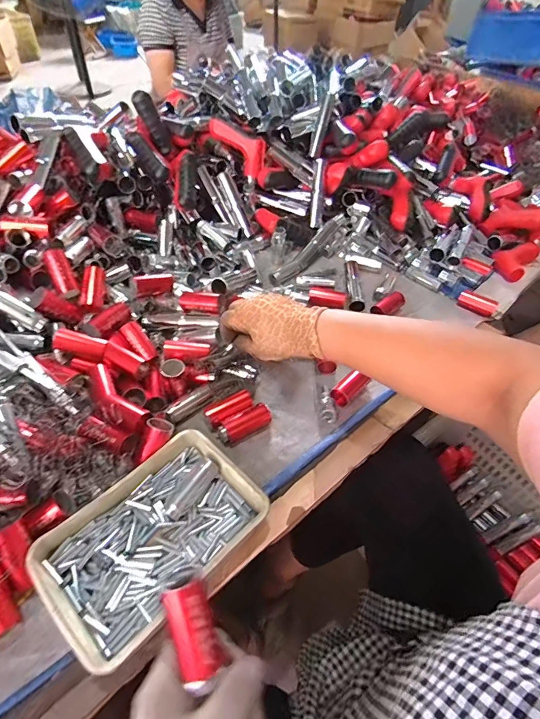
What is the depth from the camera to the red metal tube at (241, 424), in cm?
50.1
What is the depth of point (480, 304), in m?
0.682
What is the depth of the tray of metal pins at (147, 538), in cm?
40.1
